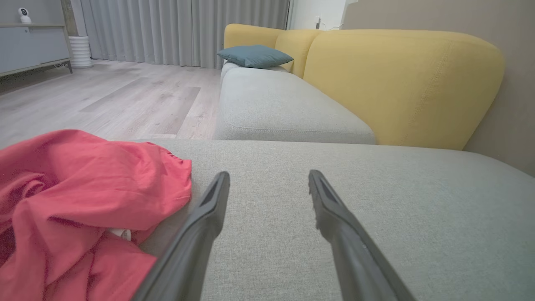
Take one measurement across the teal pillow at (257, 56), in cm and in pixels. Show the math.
Actual span ≈ 58.9 cm
Endpoints: (221, 56), (291, 56)
Apparent span = 291 - 221 = 70 px
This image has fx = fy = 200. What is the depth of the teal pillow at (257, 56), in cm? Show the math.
Distance from the camera = focal length * actual span / apparent span = 200 * 58.9 / 70 = 168.3 cm
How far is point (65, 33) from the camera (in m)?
2.050
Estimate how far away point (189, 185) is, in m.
0.245
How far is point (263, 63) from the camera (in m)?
1.581
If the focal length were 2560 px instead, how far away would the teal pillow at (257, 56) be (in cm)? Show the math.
Distance from the camera = focal length * actual span / apparent span = 2560 * 58.9 / 70 = 2154.1 cm
